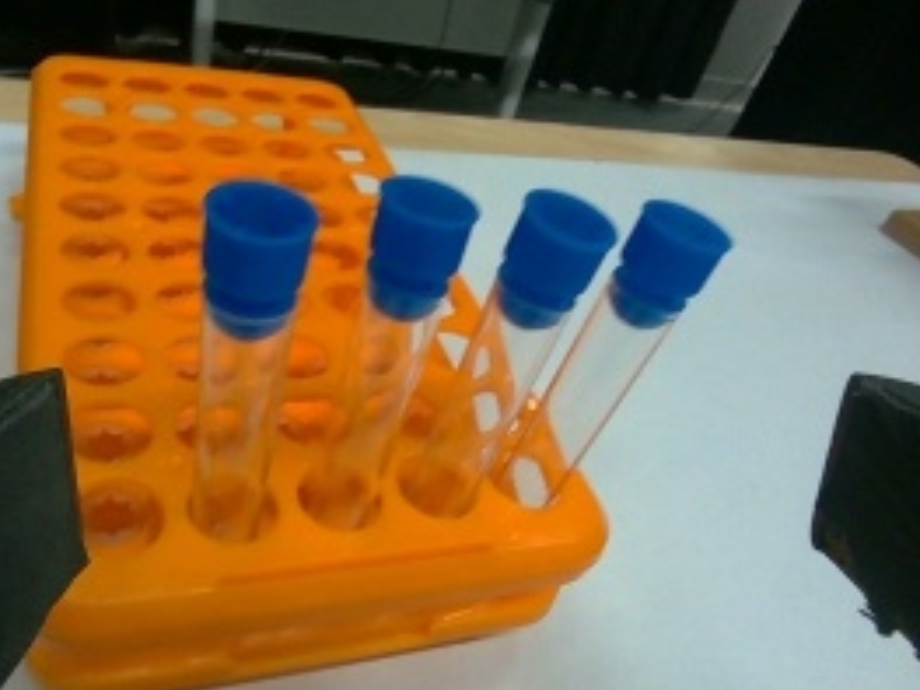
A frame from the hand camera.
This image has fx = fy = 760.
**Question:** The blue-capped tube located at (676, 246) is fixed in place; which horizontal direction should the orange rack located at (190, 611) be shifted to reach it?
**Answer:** right

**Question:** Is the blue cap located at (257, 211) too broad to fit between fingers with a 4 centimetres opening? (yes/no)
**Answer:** no

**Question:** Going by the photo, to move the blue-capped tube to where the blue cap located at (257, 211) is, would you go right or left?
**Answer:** left

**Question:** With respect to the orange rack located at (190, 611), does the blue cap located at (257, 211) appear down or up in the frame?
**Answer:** up

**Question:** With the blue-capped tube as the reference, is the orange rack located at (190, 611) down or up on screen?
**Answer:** down

